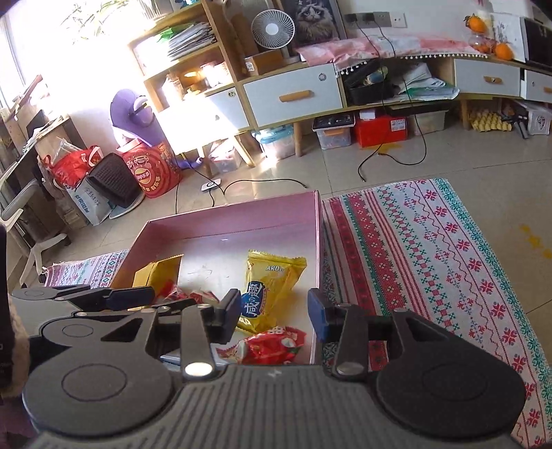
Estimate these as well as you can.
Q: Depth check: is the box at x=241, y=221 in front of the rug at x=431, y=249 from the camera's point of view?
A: no
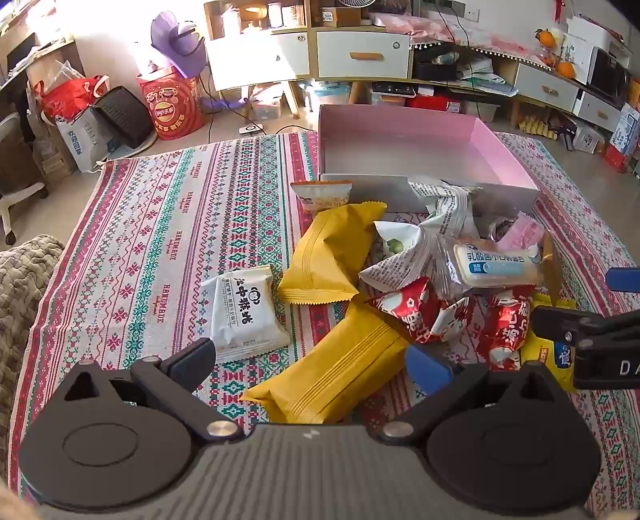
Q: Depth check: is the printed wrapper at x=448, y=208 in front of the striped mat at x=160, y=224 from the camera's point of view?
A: yes
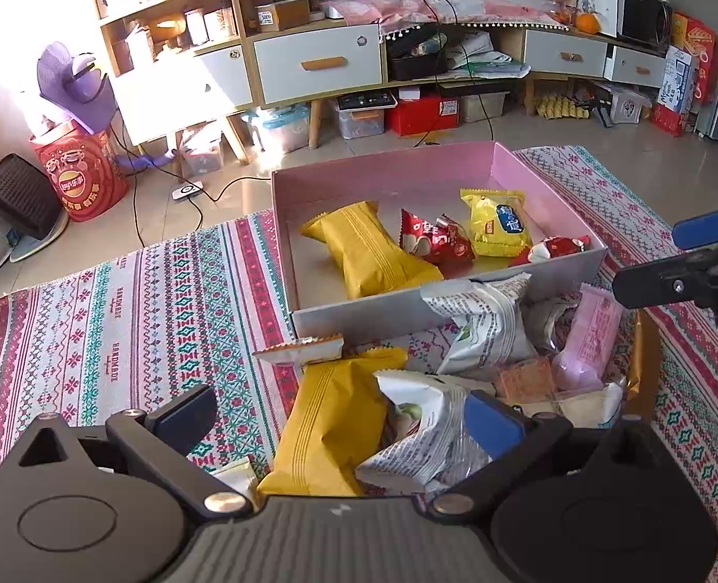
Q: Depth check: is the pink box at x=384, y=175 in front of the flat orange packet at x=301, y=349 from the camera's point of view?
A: no
